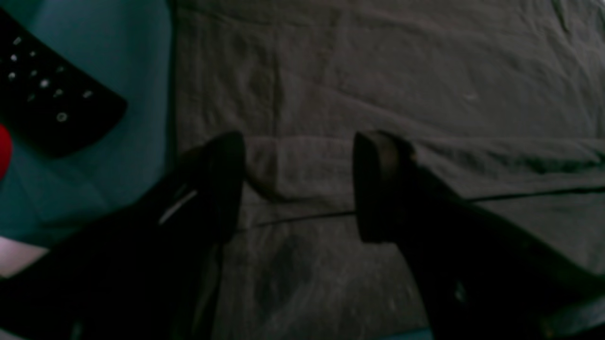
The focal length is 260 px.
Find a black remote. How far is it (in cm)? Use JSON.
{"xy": [62, 110], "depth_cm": 14.4}
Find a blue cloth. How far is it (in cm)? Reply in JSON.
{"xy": [110, 34], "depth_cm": 17.4}
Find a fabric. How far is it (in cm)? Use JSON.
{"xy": [467, 74], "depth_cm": 21.5}
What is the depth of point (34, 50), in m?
0.149
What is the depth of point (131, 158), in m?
0.157
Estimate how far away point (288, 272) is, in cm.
15.1
